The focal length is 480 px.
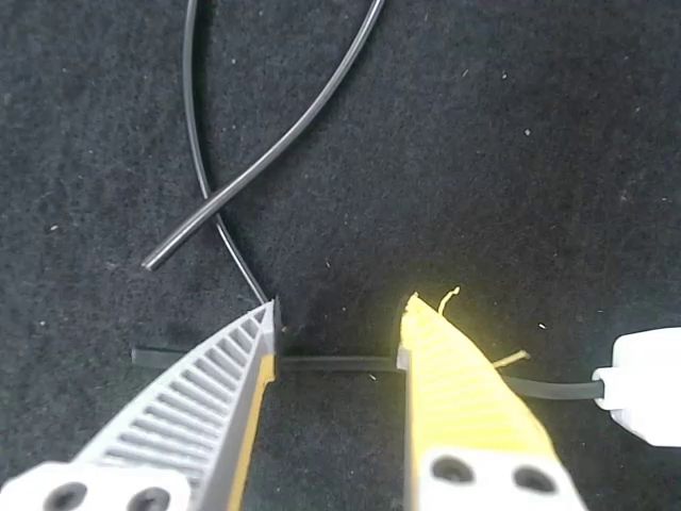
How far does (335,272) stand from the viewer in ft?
0.467

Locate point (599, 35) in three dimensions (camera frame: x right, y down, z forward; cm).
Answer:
(8.0, -6.2, 14.2)

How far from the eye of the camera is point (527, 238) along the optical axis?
0.474ft

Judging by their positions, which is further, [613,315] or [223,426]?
[613,315]

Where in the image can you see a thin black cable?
[329, 364]

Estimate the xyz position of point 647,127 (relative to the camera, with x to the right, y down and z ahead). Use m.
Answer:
(0.095, -0.036, 0.144)

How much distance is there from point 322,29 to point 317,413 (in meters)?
0.112

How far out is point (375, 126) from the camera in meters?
0.140

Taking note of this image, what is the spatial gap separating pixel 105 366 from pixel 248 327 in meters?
0.054

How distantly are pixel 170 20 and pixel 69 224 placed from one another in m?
0.064

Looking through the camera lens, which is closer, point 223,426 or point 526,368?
point 223,426

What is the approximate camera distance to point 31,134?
0.136 m

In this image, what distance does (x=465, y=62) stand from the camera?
141 millimetres

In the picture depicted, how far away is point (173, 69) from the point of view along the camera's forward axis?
13.6 centimetres

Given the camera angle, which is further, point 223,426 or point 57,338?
point 57,338

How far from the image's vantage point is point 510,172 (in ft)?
0.469

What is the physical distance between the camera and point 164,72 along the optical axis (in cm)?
13.6
